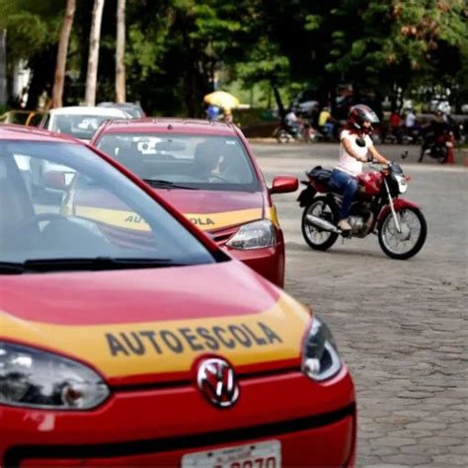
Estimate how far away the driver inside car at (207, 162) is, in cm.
1257.4
